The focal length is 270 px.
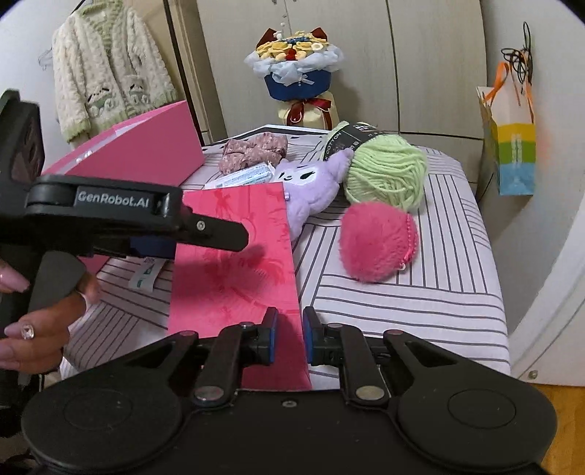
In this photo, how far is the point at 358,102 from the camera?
86.8cm

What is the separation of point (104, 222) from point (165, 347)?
0.07 metres

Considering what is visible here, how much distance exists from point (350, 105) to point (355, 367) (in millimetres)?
1021

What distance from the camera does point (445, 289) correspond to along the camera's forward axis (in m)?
0.17

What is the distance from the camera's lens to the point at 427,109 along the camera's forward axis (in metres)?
0.80

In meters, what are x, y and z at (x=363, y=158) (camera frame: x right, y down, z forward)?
(0.062, -0.079, 0.212)

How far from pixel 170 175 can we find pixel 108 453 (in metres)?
0.38

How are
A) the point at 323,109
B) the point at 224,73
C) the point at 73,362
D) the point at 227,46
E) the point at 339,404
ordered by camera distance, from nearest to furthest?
the point at 339,404 < the point at 73,362 < the point at 323,109 < the point at 227,46 < the point at 224,73

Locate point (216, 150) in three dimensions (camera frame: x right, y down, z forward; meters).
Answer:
(-0.149, -0.210, 0.518)

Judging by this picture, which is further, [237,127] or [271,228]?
[237,127]

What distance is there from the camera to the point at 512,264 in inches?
22.78

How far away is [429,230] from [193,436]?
23.9cm

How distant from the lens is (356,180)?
0.22 meters

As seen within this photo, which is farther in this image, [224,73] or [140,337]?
[224,73]

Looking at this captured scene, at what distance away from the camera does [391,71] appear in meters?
0.75

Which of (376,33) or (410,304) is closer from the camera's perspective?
(410,304)

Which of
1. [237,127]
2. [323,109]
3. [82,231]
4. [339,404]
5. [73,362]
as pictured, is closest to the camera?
[339,404]

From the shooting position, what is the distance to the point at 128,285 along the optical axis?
0.22m

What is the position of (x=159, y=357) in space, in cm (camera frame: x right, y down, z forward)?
(-4.1, 3.3, 7.5)

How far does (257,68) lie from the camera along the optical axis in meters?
0.64

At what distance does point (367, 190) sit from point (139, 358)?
206mm

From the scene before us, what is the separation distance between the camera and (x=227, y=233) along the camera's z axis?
16.6 cm

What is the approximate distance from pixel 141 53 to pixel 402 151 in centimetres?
128.5
